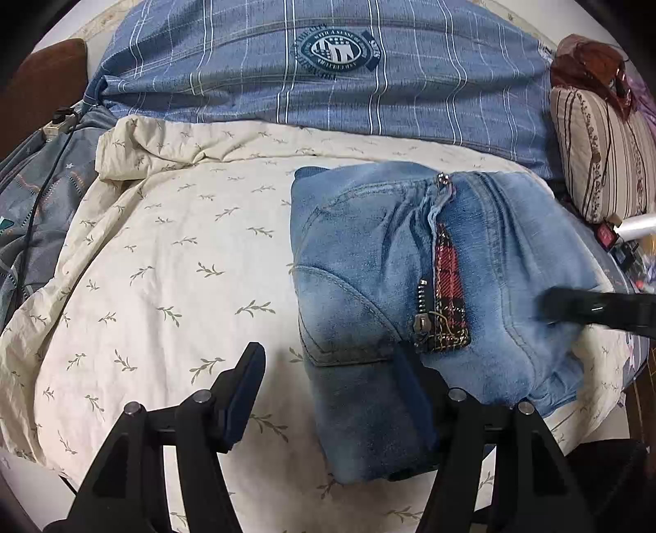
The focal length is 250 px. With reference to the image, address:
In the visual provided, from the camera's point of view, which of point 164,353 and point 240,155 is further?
point 240,155

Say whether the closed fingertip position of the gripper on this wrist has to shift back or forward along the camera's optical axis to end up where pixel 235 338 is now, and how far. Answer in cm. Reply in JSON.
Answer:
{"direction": "forward", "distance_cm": 2.3}

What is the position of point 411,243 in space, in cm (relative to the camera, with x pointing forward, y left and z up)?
(13.4, -4.7, 2.1)

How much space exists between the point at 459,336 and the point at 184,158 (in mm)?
399

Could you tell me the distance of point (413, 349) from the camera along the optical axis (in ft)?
0.353

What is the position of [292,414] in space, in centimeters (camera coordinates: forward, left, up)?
(13.0, 1.9, -7.6)

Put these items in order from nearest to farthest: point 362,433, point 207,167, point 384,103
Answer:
point 362,433 → point 207,167 → point 384,103

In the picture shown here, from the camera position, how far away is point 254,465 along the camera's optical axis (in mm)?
110

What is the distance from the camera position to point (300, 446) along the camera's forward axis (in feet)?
0.392

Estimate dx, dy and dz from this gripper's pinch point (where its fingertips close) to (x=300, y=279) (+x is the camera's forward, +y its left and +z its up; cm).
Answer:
(1.1, 1.5, 3.6)

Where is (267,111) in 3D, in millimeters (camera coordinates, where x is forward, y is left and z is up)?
(342, 99, 283)

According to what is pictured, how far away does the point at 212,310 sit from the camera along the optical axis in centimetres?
16.4

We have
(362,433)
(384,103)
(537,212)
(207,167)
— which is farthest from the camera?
(384,103)

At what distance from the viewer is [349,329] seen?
123 millimetres

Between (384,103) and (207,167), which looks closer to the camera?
(207,167)

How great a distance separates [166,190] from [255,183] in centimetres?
12.7

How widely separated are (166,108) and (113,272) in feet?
1.131

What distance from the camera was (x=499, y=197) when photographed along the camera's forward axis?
13.9 cm

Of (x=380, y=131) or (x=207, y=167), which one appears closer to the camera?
(x=207, y=167)

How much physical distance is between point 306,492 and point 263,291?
137 mm

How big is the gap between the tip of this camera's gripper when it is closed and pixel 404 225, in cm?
8.2

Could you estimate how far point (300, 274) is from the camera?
143mm

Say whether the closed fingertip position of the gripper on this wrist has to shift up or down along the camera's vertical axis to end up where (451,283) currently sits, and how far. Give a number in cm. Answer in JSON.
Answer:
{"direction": "up", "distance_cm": 3.4}

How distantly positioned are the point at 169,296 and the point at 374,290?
153mm

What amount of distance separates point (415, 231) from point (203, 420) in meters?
0.137

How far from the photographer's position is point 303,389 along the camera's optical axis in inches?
5.45

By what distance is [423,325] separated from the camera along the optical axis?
0.119m
